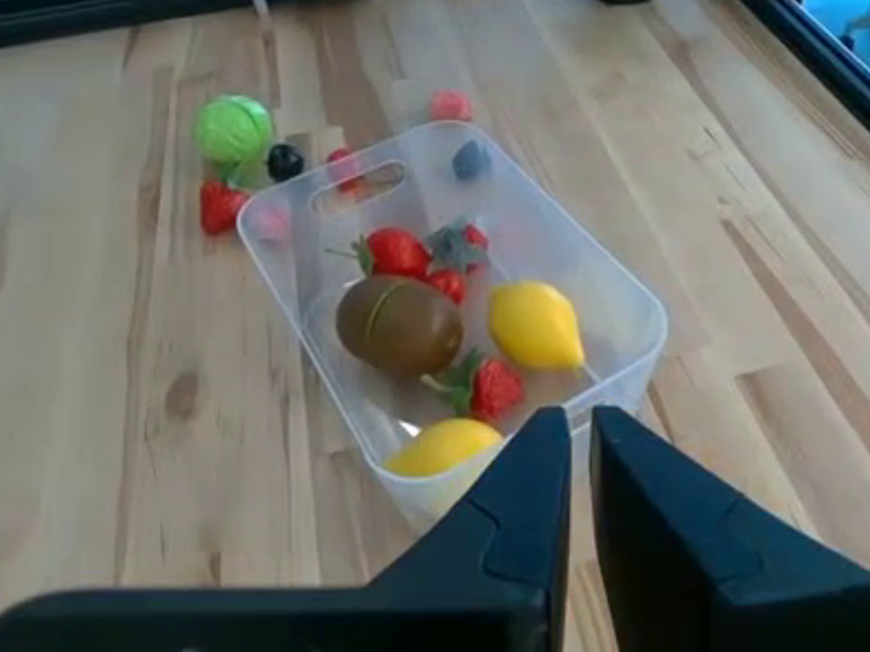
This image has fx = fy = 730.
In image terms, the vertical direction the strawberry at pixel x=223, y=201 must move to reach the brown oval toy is down.
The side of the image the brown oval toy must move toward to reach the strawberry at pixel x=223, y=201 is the left.
